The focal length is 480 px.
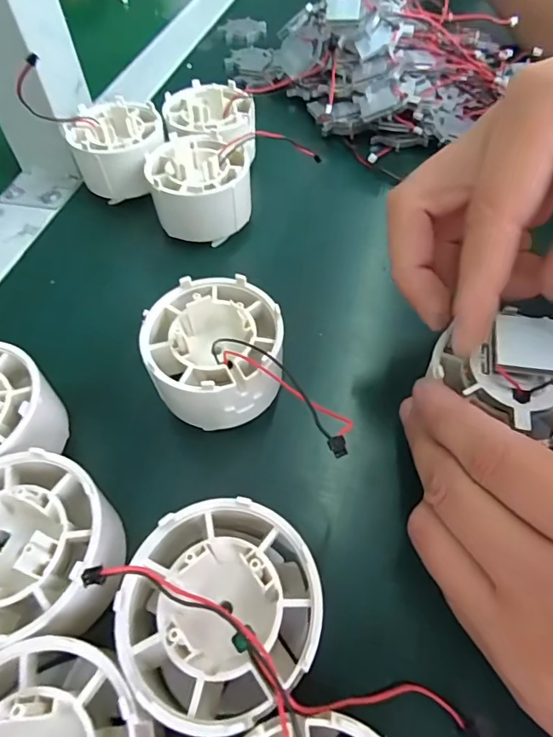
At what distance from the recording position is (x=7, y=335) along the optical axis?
0.225m

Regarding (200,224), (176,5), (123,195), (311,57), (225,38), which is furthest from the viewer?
(176,5)

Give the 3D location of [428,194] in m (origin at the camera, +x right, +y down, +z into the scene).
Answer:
(0.051, -0.058, 0.155)

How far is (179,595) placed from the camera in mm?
120

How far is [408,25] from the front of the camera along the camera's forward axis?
0.274m

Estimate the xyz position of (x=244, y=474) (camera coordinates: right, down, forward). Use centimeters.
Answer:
(-1.4, 4.5, 21.4)

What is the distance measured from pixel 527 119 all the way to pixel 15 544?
0.196m

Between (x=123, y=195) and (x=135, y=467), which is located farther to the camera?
(x=123, y=195)

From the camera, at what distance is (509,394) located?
0.502 feet

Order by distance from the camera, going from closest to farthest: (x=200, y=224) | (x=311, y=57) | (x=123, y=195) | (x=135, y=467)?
(x=135, y=467), (x=200, y=224), (x=123, y=195), (x=311, y=57)

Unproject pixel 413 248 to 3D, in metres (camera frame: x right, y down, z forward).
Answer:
(0.046, -0.041, 0.157)

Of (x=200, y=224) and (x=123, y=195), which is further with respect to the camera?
(x=123, y=195)

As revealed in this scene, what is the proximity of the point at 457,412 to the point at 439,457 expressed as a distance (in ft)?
0.047

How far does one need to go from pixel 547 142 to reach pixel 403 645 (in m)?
0.158

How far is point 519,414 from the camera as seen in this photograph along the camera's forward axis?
15.0 centimetres

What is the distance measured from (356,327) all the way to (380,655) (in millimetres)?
197

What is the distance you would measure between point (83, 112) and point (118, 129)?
20 mm

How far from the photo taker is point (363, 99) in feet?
0.924

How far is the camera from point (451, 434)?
14.1 centimetres

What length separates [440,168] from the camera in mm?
156

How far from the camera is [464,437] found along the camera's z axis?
0.137 m

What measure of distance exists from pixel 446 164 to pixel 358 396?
0.138 metres

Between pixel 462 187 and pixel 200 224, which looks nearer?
pixel 462 187
